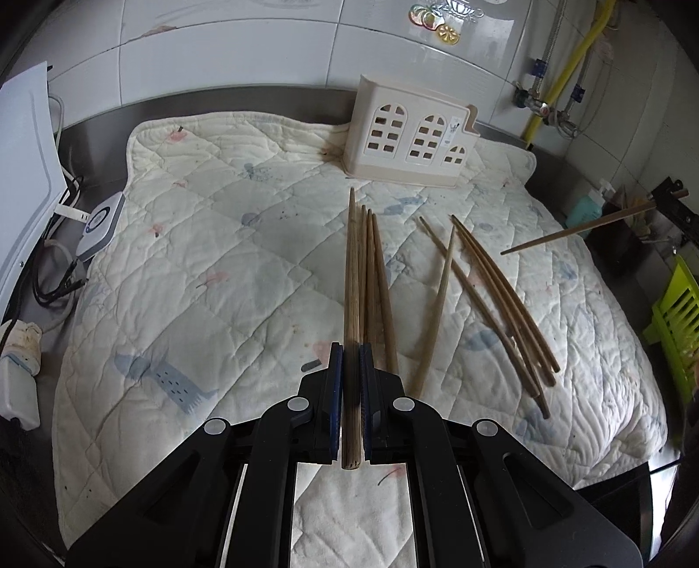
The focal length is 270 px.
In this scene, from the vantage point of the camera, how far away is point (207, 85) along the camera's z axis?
0.883 feet

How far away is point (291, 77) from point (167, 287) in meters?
0.328

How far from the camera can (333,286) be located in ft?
0.736

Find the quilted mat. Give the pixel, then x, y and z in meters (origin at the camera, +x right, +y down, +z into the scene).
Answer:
(210, 271), at (-0.119, -0.011, 0.210)

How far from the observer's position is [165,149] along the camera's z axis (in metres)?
0.286

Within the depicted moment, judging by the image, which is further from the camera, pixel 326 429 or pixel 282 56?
pixel 282 56

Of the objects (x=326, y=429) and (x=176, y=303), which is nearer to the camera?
(x=326, y=429)

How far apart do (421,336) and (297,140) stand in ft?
1.030

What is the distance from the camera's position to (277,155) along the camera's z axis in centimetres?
35.9

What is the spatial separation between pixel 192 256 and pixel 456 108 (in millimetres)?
360

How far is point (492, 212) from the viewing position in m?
0.385

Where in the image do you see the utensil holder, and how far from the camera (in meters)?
[410, 135], 0.317 meters

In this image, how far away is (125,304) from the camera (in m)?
0.168

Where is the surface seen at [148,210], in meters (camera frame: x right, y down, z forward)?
(-0.236, -0.085, 0.244)

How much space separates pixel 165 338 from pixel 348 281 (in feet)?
0.461

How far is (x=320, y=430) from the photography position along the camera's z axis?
67 millimetres

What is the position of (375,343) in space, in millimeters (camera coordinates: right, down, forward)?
(19, 43, 192)

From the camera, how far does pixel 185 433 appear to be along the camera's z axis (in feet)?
0.412

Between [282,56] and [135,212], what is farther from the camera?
[282,56]
